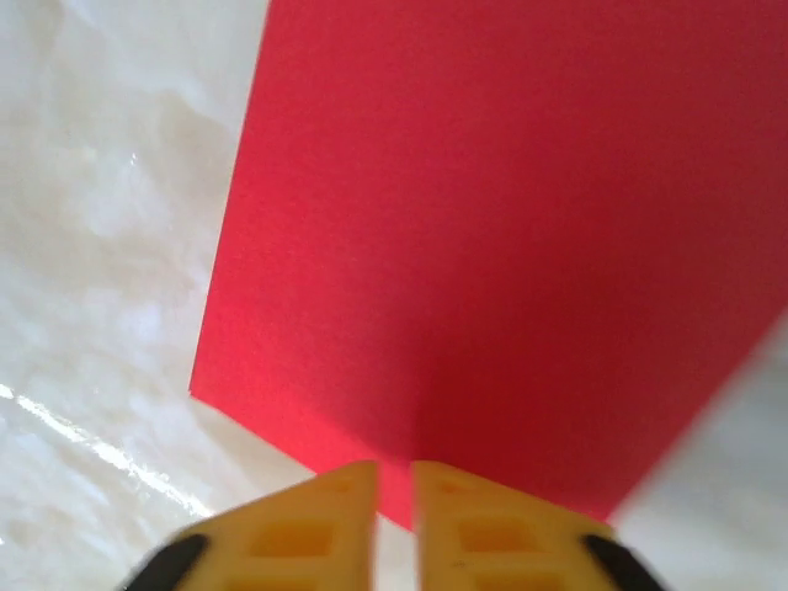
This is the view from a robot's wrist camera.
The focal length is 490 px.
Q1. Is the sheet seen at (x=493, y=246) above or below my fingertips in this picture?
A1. above

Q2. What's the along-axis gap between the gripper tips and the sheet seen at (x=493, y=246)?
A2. 1.0cm

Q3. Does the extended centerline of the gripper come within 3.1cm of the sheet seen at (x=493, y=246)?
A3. no

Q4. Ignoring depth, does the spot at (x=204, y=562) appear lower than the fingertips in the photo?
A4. yes

